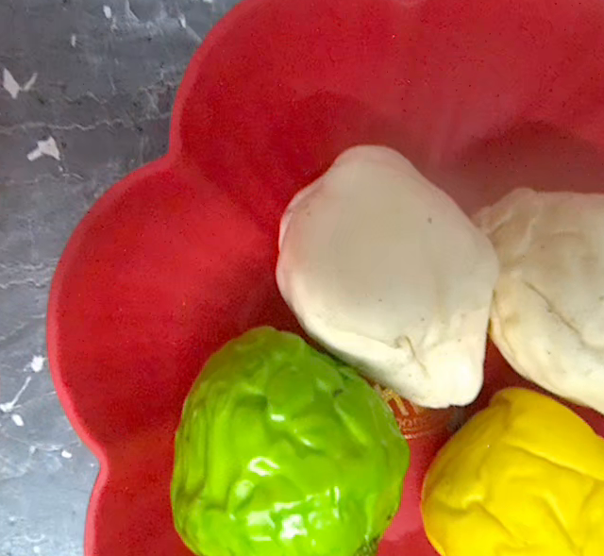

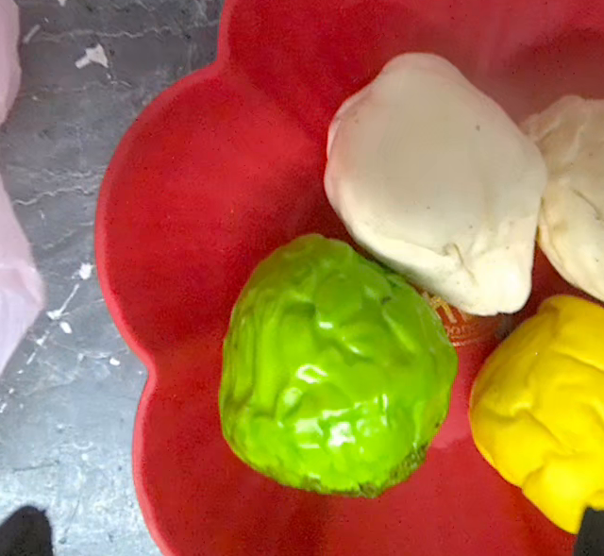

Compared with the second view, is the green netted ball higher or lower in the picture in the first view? Lower.
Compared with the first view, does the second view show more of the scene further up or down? Down.
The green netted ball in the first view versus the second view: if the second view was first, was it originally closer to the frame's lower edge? No.
